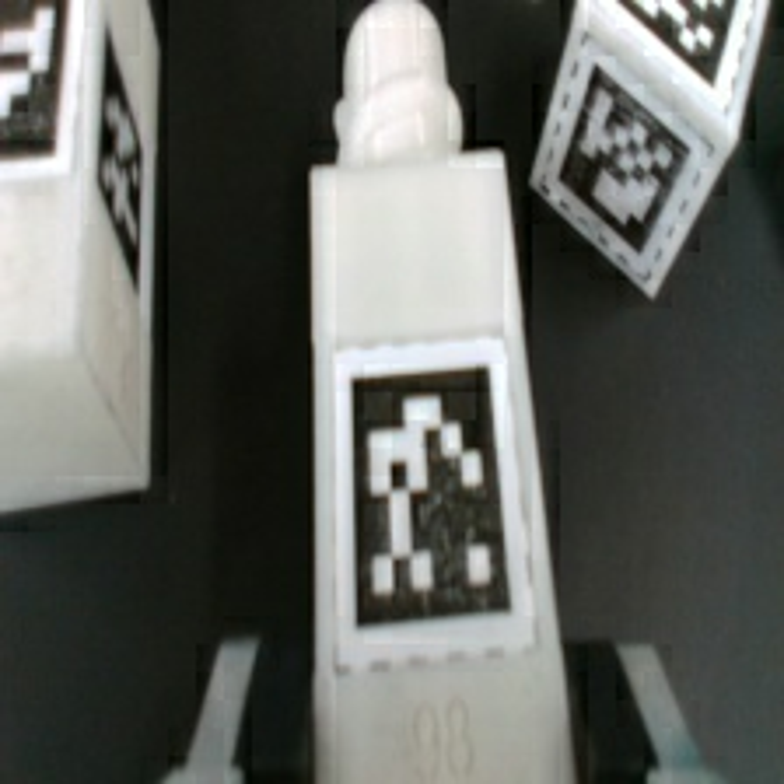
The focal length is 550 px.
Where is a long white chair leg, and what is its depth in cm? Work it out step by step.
Location: (421, 316)
Edge pixels: (316, 397), (530, 389)
Apparent span = √((530 − 316)² + (397 − 389)²) = 214 px
Real span ≈ 3.0 cm
Distance from the camera = focal length × real span / apparent span = 550 × 3.0 / 214 = 7.7 cm
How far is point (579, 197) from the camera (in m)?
0.126
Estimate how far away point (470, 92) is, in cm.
13.7
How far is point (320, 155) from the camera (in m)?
0.126
